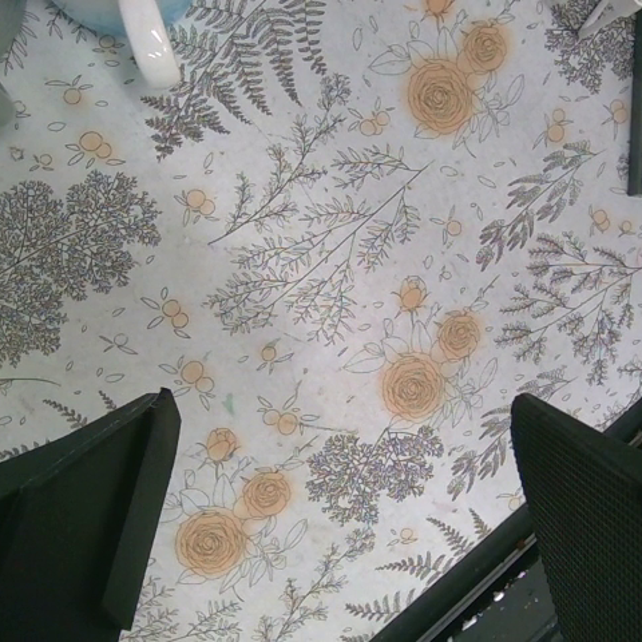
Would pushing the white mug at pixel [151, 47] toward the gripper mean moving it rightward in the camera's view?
yes
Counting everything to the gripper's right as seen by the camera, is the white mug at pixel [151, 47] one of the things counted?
no
